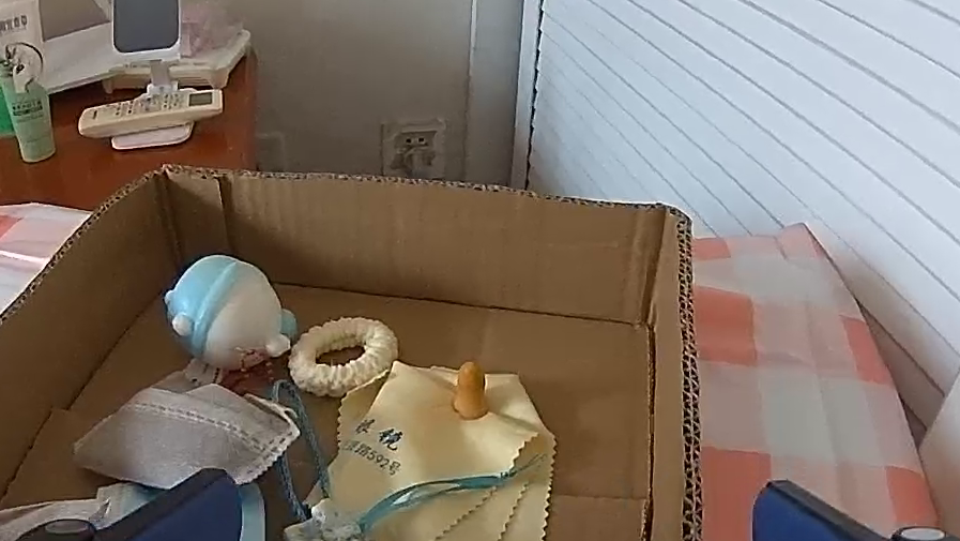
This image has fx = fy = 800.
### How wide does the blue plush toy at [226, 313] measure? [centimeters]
4.3

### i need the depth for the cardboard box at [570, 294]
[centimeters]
36.9

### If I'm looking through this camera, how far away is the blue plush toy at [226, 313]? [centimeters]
30.5

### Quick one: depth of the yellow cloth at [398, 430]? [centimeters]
28.6

